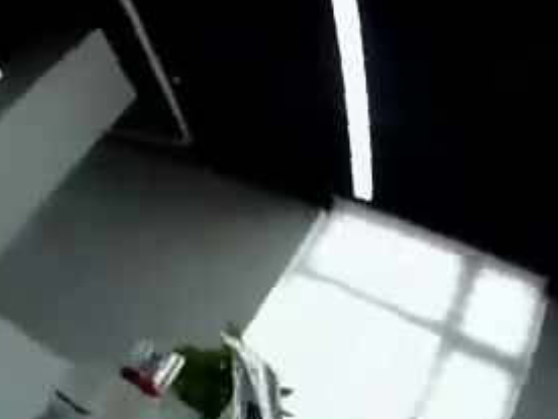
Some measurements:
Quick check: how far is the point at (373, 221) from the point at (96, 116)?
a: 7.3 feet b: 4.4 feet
a
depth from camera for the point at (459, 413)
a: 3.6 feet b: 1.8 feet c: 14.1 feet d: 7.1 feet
d
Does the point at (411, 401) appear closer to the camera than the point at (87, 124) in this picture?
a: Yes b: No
a
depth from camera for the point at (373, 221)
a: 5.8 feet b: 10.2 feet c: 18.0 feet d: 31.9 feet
b
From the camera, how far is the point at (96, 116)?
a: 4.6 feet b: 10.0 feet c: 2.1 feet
b
